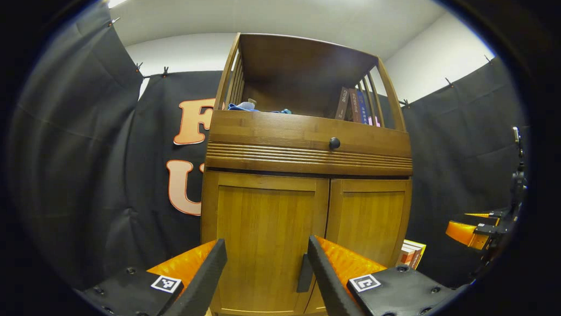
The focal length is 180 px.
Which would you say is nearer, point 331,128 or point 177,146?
point 331,128

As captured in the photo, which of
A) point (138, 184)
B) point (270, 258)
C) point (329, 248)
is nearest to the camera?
point (329, 248)

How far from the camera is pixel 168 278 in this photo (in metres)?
0.062

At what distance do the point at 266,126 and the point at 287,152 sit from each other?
7.8cm

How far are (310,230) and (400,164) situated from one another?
29.6 cm

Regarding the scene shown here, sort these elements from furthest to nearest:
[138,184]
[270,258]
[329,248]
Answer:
[138,184] > [270,258] > [329,248]

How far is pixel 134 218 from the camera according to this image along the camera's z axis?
24.28 inches

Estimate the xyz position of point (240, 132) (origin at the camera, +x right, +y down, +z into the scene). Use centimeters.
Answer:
(-8.5, -6.3, 35.8)

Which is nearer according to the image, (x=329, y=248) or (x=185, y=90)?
(x=329, y=248)

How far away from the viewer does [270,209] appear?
34.4 cm

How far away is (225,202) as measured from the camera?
0.334 m

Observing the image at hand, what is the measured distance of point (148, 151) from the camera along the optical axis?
2.447ft

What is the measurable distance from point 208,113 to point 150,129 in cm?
36.2

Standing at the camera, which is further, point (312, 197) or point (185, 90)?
point (185, 90)

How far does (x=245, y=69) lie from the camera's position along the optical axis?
68.8 cm

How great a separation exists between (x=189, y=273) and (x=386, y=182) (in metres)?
0.420

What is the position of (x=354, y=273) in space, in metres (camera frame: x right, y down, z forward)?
(0.048, 0.080, 0.078)

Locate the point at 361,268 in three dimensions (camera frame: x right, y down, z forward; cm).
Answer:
(5.4, 8.0, 8.1)

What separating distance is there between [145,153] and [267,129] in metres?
0.791

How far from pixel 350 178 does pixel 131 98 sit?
46.49 inches

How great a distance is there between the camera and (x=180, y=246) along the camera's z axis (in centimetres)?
71.0

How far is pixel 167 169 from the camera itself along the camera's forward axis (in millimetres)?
758

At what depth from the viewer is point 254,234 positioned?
1.090 feet
